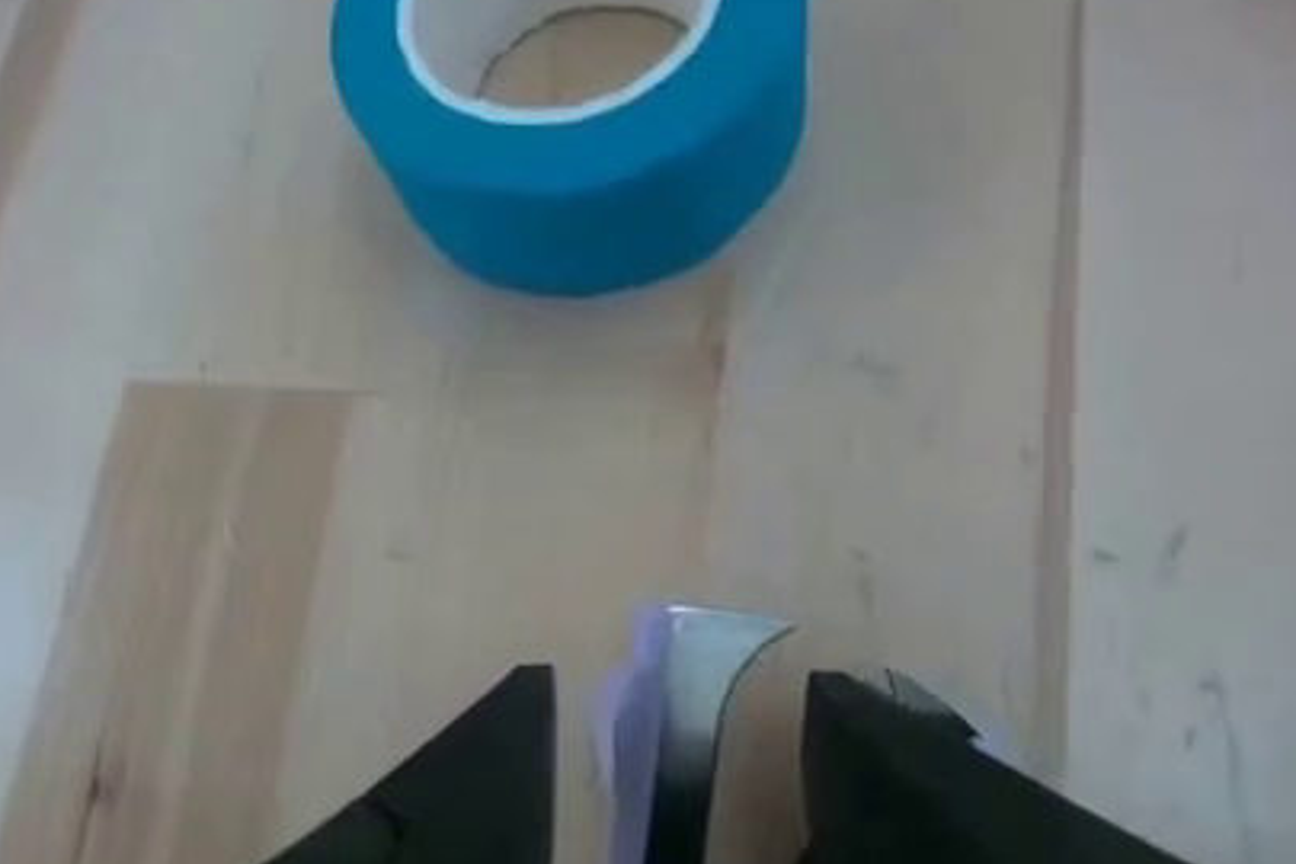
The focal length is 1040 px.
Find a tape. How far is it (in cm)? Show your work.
Location: (577, 196)
Opposite edges: (356, 123), (801, 123)
Apparent span = 801 - 356 = 445 px
Real span ≈ 5.8 cm
Depth = focal length · real span / apparent span = 1040 · 5.8 / 445 = 13.6 cm
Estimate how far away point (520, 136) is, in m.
0.127
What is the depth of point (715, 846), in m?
0.120
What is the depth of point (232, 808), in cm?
13.5
